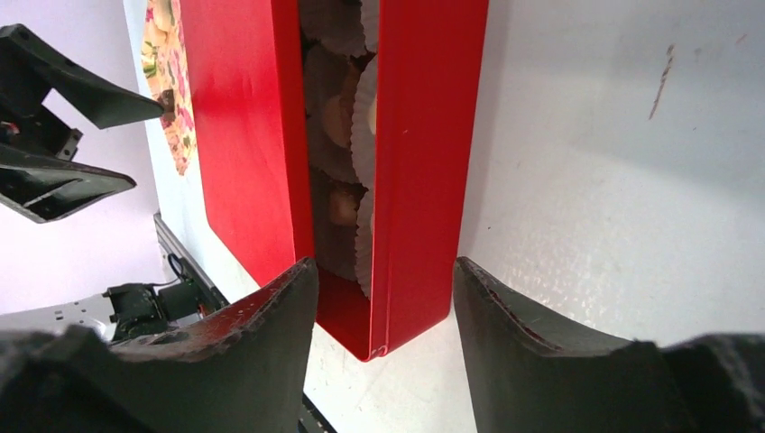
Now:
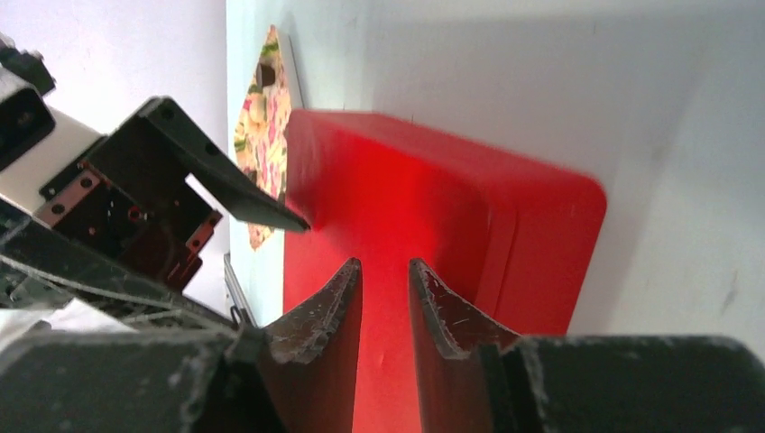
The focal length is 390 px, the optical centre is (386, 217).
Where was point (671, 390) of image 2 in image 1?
on the gripper
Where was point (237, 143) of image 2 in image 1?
[147, 69]
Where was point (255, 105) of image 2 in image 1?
[159, 9]
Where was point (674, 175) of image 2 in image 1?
out of view
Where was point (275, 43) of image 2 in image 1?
out of view
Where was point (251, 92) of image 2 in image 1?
[151, 0]
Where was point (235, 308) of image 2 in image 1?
[173, 257]
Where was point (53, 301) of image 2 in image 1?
out of view
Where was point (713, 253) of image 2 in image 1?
out of view
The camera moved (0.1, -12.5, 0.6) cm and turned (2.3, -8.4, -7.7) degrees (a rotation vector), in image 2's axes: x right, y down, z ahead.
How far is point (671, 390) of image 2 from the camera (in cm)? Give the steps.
Match in image 1: it moves with the camera, so can't triangulate
Depth ≈ 3.1 cm
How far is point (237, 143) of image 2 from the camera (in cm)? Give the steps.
Match in image 1: (147, 69)
Lens distortion: small
Corrected for the turn = (147, 69) rotated by (-2.3, 8.4, 7.7) degrees = (241, 72)
Parallax in y = 72 - 143 = -71 px
Pixels from centre = 72 - 217 = -145 px
Depth = (focal length * move down - pixels from centre * move ahead) / parallax = (390 * (-12.5) - (-145) * 0.6) / (-71) = (-4875 - (-87)) / (-71) = -4788 / (-71) = 67.4 cm
